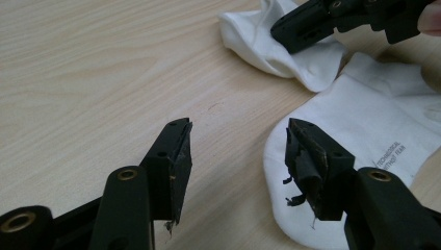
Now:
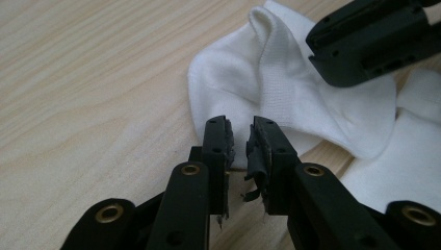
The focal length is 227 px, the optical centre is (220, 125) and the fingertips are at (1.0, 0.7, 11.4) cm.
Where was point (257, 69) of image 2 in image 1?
[256, 28]
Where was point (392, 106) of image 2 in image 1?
[336, 65]
